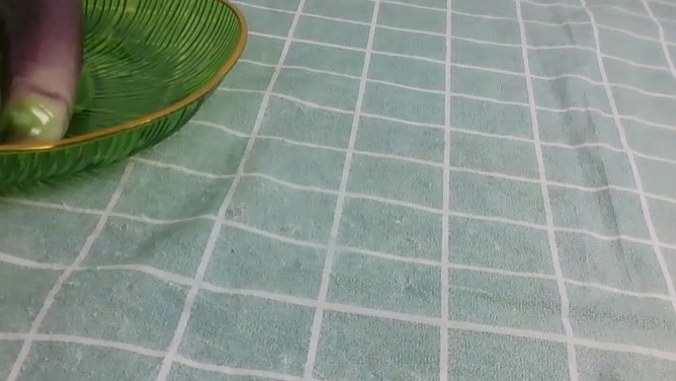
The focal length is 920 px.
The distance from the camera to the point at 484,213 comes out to 16.6 in.
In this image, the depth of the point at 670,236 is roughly 16.6 in.
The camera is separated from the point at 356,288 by 14.3 in.
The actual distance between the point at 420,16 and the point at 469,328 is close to 12.4 in.
